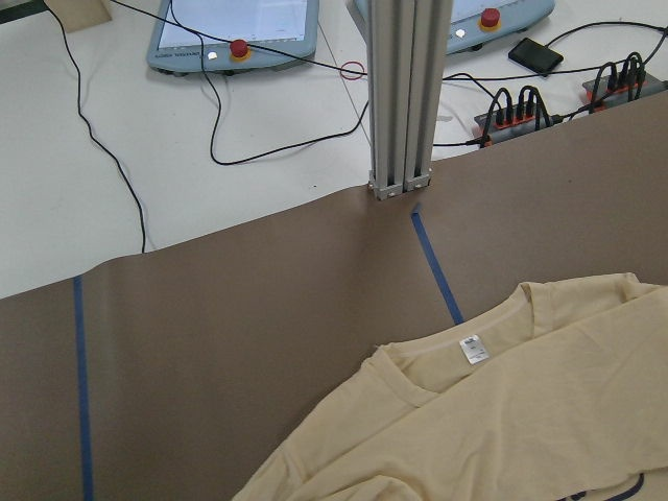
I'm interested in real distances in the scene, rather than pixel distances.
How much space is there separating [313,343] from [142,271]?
22.3cm

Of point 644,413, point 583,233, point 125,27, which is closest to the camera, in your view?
point 644,413

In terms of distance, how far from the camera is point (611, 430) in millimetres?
441

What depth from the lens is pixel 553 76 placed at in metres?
0.758

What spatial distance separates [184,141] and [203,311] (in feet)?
1.181

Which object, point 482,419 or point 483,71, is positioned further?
point 483,71

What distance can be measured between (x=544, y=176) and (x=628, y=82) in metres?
0.256

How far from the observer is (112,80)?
859mm

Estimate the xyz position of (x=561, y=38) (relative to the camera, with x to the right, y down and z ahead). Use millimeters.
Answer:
(372, -347, 793)

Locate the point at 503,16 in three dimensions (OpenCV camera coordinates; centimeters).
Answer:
(27.3, -37.8, 78.2)

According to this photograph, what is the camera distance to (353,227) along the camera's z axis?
22.07 inches

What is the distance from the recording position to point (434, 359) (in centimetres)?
48.6

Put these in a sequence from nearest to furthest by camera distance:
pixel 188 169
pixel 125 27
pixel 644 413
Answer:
pixel 644 413, pixel 188 169, pixel 125 27

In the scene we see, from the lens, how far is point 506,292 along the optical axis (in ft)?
1.669

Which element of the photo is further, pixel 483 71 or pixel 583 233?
pixel 483 71

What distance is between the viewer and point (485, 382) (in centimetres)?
46.9

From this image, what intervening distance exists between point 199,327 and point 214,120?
1.321 ft

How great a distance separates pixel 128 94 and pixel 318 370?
0.625 m

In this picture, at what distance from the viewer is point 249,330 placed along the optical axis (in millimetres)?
520

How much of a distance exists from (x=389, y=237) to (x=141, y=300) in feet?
0.956

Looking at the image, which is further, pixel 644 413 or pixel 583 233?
pixel 583 233

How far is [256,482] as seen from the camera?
453 millimetres

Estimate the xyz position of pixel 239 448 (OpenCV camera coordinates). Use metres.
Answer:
(-0.093, 0.194, 0.469)
